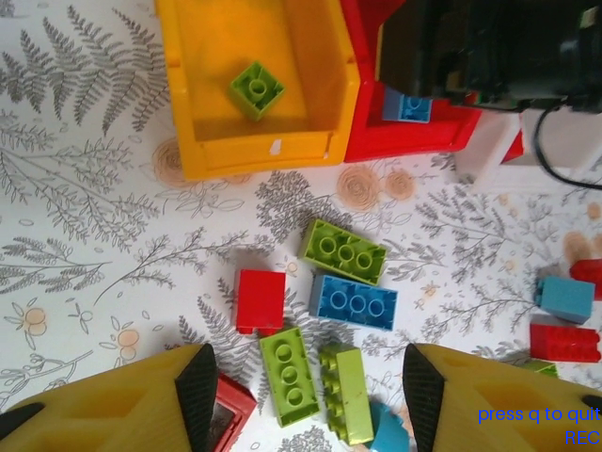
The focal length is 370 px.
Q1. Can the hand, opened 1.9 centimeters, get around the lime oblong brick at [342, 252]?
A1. no

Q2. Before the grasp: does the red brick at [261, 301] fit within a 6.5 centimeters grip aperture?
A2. yes

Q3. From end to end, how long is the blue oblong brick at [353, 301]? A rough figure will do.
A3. 7 centimeters

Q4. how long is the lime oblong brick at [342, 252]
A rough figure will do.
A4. 7 centimeters

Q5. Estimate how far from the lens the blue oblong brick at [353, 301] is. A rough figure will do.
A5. 28 centimeters

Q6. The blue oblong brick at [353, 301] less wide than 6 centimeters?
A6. yes

